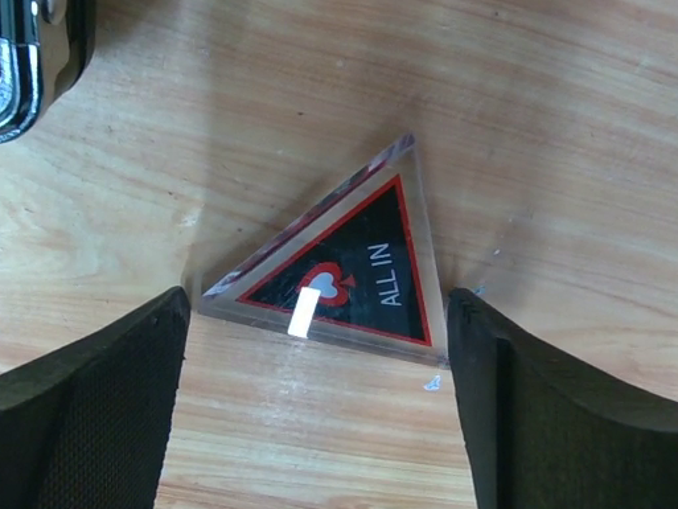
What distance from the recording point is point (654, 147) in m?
0.125

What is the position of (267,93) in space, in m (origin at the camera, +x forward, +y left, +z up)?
(0.118, 0.015, 0.034)

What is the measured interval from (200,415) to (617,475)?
5.75 inches

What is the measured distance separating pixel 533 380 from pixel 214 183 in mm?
82

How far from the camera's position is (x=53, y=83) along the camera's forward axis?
88 millimetres

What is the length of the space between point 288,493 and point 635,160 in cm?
16.1

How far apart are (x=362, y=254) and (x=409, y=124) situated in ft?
0.113

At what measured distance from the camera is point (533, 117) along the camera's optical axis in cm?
12.1

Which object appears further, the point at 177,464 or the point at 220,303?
the point at 177,464

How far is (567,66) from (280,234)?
0.074 meters

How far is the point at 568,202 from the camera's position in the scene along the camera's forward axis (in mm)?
134

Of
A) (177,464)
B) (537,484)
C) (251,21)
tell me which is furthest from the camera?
(177,464)

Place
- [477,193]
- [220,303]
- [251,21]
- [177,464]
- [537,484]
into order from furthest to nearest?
[177,464], [220,303], [477,193], [251,21], [537,484]

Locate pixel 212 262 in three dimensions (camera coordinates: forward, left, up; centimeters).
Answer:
(14.6, 3.2, -0.2)

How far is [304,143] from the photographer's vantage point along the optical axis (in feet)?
0.411

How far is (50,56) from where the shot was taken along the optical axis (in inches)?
3.28

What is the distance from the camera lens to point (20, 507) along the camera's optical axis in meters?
0.073

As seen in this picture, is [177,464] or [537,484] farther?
[177,464]

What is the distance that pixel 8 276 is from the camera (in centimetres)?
15.0

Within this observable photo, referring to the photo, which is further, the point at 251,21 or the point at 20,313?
the point at 20,313

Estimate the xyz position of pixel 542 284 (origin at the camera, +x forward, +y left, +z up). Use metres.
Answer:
(0.149, -0.053, -0.008)

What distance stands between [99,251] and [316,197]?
58 mm

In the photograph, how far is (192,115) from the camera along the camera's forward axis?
12.2cm
